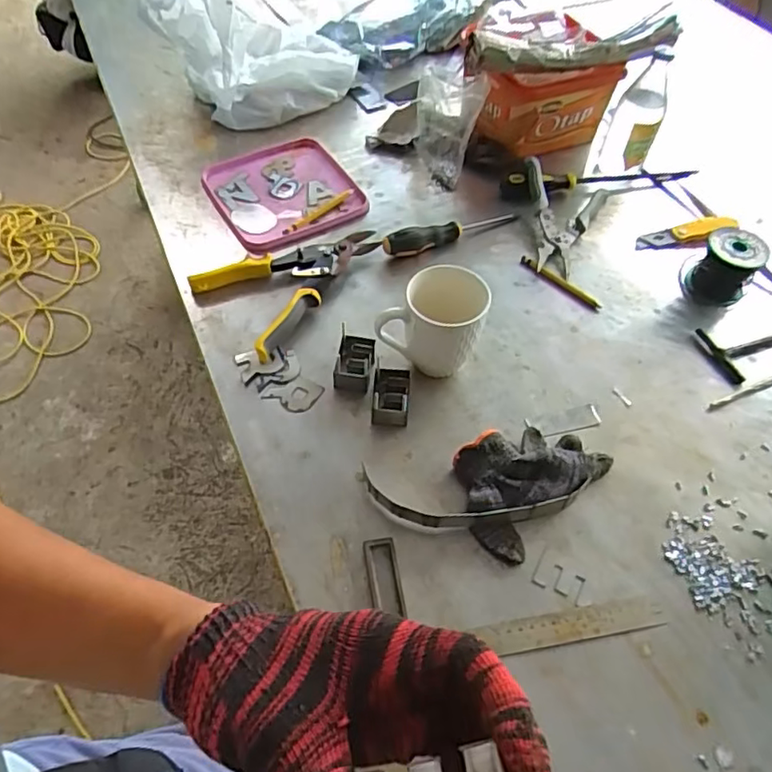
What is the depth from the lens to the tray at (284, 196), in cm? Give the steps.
Edge pixels: (220, 216), (349, 175)
True size parallel to the image plane ≈ 19.0 cm
Apparent size = √((349 - 220)² + (216 - 175)²) = 135 px
Focal length ≈ 590 px
Depth = focal length × true size / apparent size = 590 × 19.0 / 135 = 83.0 cm
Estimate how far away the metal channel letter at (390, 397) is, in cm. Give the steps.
Edge pixels: (392, 369), (388, 426)
True size parallel to the image plane ≈ 6.1 cm
Apparent size = √((392 - 388)² + (426 - 369)²) = 57 px
Depth = focal length × true size / apparent size = 590 × 6.1 / 57 = 63.1 cm
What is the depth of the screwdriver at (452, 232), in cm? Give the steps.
Edge pixels: (382, 245), (517, 219)
True size parallel to the image plane ≈ 18.1 cm
Apparent size = √((517 - 382)² + (245 - 219)²) = 137 px
Depth = focal length × true size / apparent size = 590 × 18.1 / 137 = 77.9 cm
